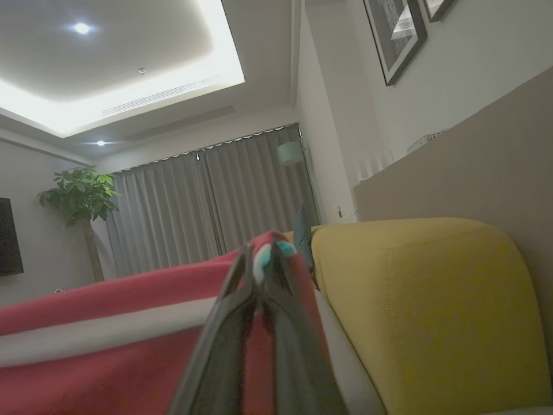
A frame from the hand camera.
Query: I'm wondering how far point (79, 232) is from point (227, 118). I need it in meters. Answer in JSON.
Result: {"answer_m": 2.433}
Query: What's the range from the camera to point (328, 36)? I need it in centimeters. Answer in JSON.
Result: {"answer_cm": 201.0}
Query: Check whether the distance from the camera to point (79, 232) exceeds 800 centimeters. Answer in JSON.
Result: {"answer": false}
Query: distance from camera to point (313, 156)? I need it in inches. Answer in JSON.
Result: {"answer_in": 131.0}
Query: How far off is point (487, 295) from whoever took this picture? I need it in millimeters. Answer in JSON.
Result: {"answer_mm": 539}
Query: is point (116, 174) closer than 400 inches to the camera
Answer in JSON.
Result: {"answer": true}
